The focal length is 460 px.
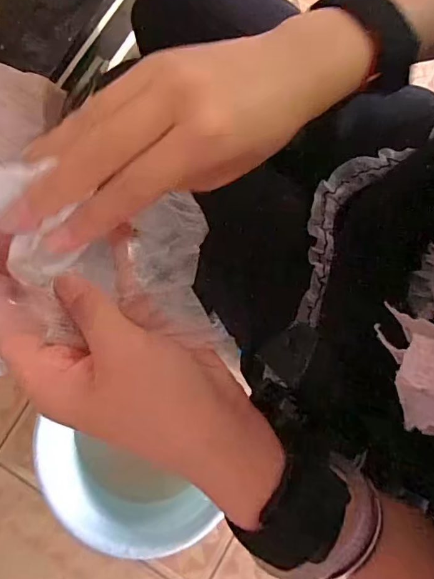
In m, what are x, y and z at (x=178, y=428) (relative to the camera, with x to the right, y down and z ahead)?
(-0.016, 0.049, 0.189)

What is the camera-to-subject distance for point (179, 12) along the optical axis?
43.7 centimetres

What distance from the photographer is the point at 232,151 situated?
17.0 cm

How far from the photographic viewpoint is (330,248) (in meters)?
0.41

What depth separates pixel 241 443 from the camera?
19.4cm

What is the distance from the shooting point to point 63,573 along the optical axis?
836 millimetres

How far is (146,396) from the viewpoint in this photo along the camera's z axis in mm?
189

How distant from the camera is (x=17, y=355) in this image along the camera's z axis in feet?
0.62

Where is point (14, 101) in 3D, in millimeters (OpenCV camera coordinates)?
(-234, -222, 478)

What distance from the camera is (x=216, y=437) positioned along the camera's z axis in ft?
0.62

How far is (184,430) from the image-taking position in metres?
0.19

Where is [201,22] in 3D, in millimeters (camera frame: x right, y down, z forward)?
(-18, -298, 453)
